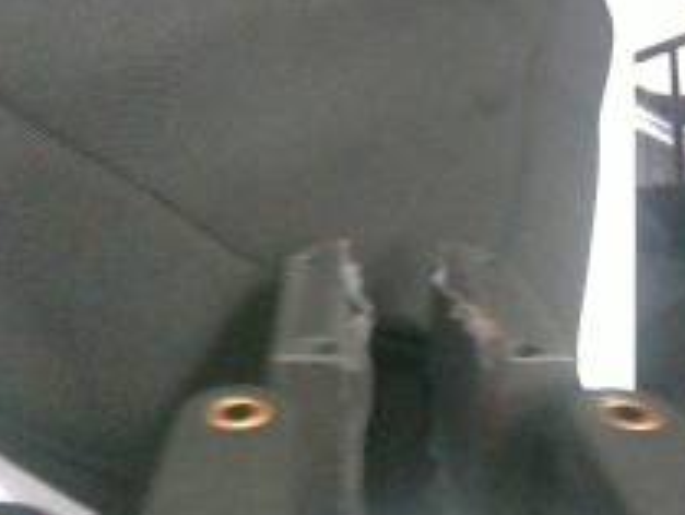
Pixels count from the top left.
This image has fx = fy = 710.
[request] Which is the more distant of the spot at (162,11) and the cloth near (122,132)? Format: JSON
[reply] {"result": "spot at (162,11)"}
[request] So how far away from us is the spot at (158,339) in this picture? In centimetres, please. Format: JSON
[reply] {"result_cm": 10.2}
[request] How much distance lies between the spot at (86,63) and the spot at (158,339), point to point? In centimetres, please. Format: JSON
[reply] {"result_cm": 5.4}
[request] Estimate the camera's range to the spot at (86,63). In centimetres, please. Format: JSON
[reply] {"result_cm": 12.4}
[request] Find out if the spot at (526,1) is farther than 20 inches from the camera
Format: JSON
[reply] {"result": false}
